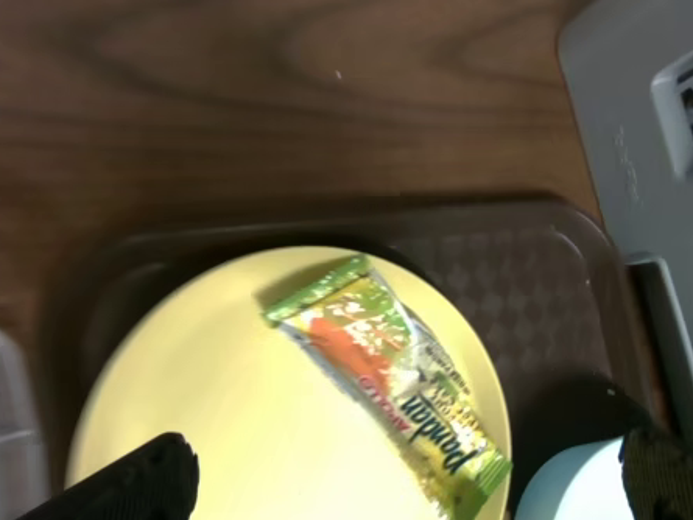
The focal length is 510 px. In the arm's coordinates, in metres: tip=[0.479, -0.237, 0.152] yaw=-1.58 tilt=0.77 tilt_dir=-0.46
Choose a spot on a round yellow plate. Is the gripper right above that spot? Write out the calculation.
Round yellow plate: at (214, 410)
Where the gripper would land: (271, 417)
Offset right in the image ≈ -0.025 m
Offset up in the image ≈ 0.003 m
Image right, in the arm's axes = (cos(yaw), sin(yaw)) = (cos(-1.58), sin(-1.58)) = (-0.009, -1.000)
Image up, in the arm's axes = (-sin(yaw), cos(yaw)) = (1.000, -0.009)
Move = offset right × image right + offset up × image up = -0.025 × (-0.009, -1.000) + 0.003 × (1.000, -0.009) = (0.003, 0.025) m
New position = tip + move = (0.479, -0.237) + (0.003, 0.025) = (0.482, -0.212) m
Distance to move = √(0.003² + 0.025²) = 0.025 m
Lined up (within 0.02 m)? 0.025 ≥ 0.02, so no
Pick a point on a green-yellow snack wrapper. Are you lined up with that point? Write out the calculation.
Green-yellow snack wrapper: at (386, 379)
Where the gripper would land: (271, 417)
Offset right in the image ≈ 0.053 m
Offset up in the image ≈ 0.018 m
Image right, in the arm's axes = (cos(yaw), sin(yaw)) = (cos(-1.58), sin(-1.58)) = (-0.009, -1.000)
Image up, in the arm's axes = (-sin(yaw), cos(yaw)) = (1.000, -0.009)
Move = offset right × image right + offset up × image up = 0.053 × (-0.009, -1.000) + 0.018 × (1.000, -0.009) = (0.018, -0.053) m
New position = tip + move = (0.479, -0.237) + (0.018, -0.053) = (0.497, -0.290) m
Distance to move = √(0.018² + (-0.053)²) = 0.056 m
Lined up (within 0.02 m)? 0.056 ≥ 0.02, so no
